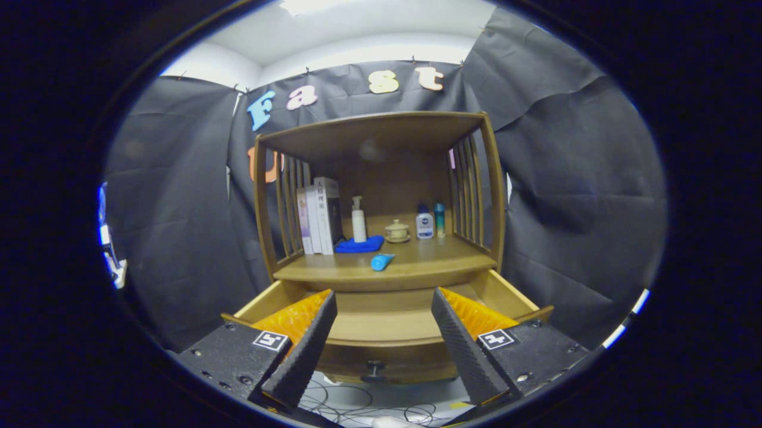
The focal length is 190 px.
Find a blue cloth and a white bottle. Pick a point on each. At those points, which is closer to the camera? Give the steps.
Blue cloth: pixel (347, 245), depth ≈ 57.7 cm
White bottle: pixel (358, 216), depth ≈ 65.7 cm
Comparison: 57.7 < 65.7
Closer: blue cloth
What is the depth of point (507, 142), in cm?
80.8
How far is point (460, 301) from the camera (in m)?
0.114
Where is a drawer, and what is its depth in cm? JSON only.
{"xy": [384, 330], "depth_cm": 32.2}
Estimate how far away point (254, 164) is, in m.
0.365
